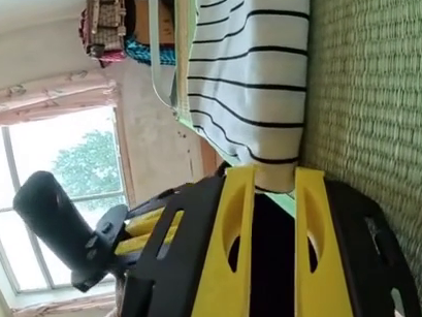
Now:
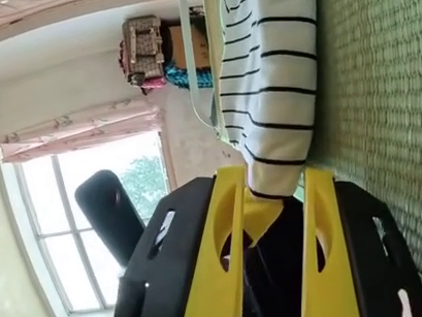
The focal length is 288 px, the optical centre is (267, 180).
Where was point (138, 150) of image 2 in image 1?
[91, 124]
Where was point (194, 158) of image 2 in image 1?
[148, 136]
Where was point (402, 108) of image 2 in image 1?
[392, 121]
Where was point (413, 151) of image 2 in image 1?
[399, 164]
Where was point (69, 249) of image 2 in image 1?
[17, 225]
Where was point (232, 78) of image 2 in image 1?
[202, 62]
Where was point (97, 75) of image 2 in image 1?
[55, 44]
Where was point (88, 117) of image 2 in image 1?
[42, 87]
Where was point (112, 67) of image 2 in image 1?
[72, 37]
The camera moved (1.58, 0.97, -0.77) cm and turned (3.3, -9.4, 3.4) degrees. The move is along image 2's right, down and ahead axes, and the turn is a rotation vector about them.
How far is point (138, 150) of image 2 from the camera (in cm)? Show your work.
Match in image 1: (91, 124)
Lens distortion: too large to triangulate
Depth ≈ 306.5 cm
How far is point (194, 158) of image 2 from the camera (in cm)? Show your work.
Match in image 1: (148, 136)
Lens distortion: too large to triangulate
Depth ≈ 318.0 cm
